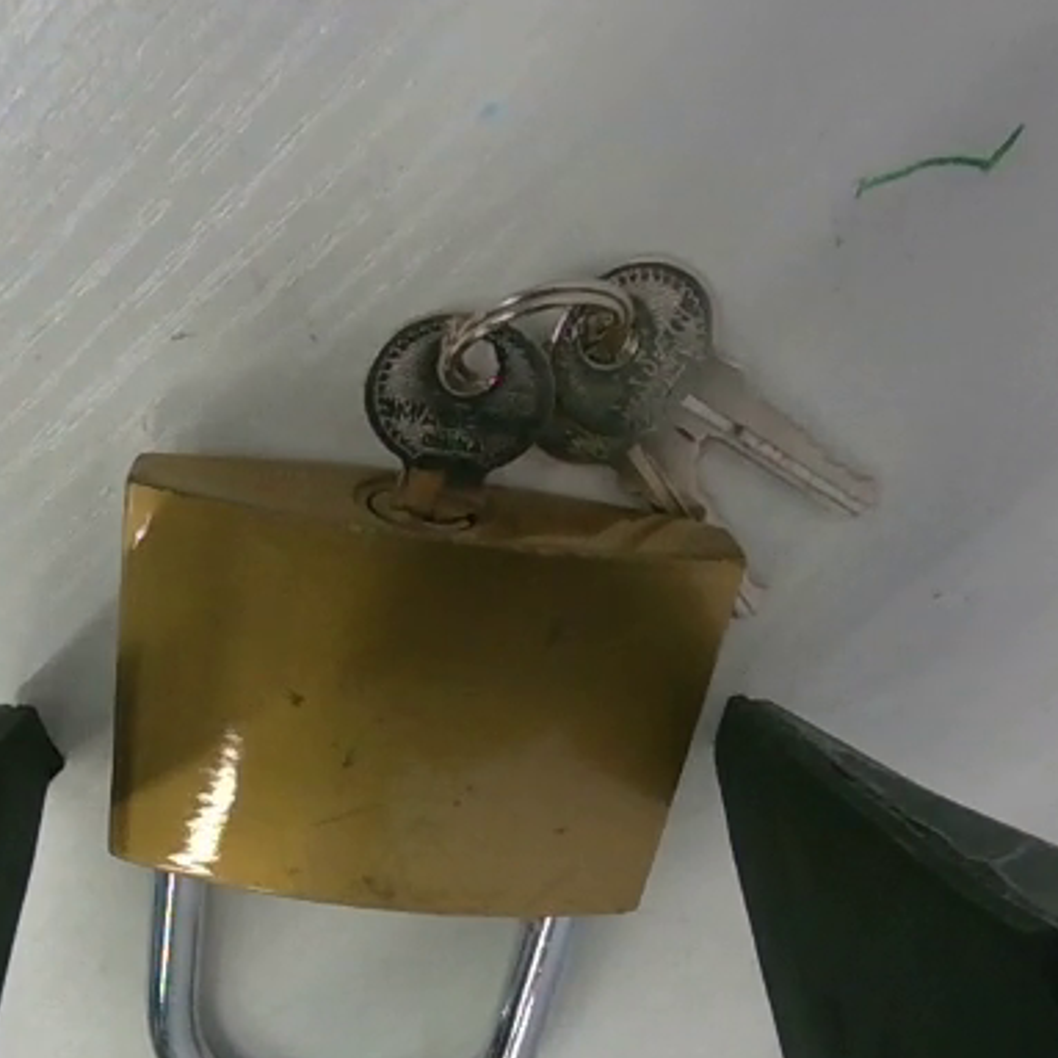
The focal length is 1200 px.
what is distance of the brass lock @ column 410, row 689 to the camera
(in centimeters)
13.3 cm
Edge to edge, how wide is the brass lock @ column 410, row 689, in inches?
2.6 in
